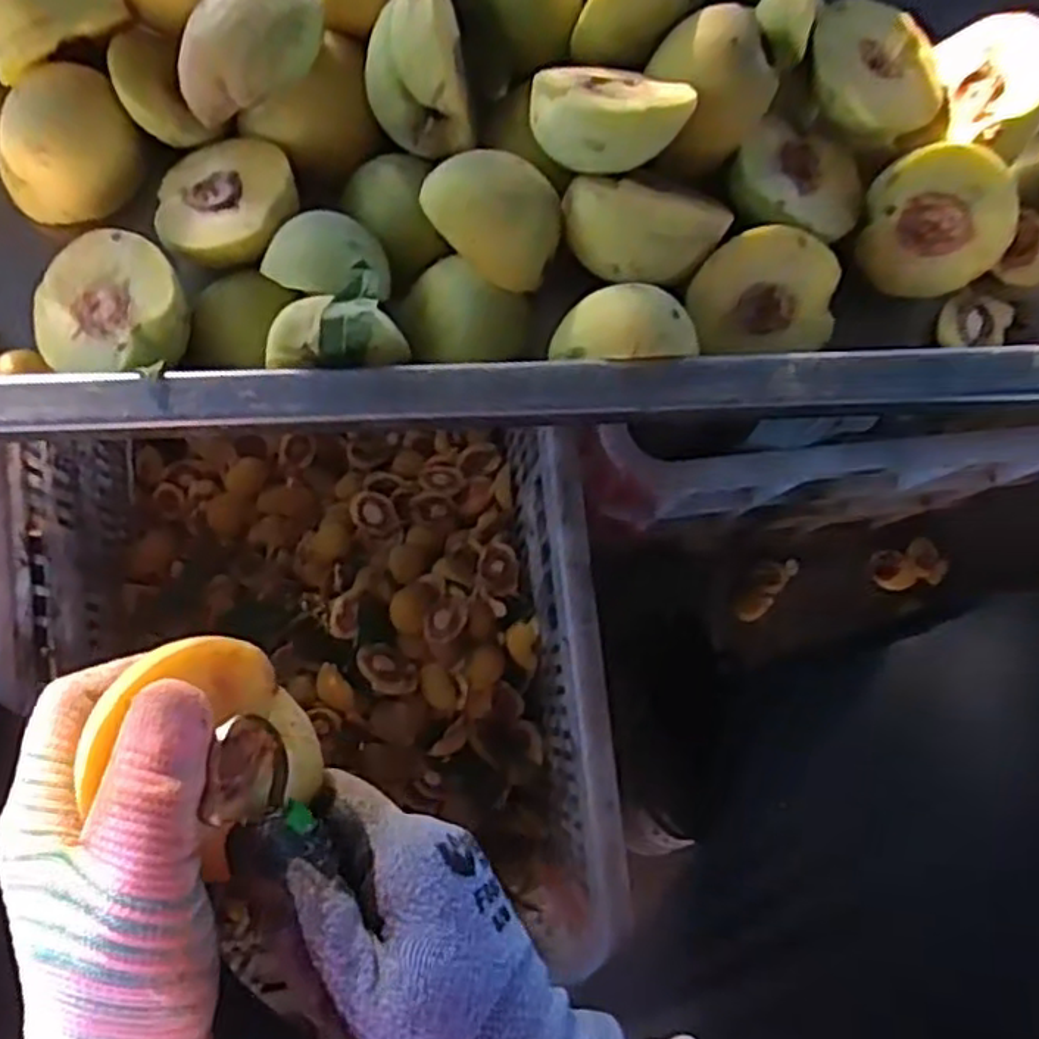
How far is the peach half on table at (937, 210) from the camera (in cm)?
38.3
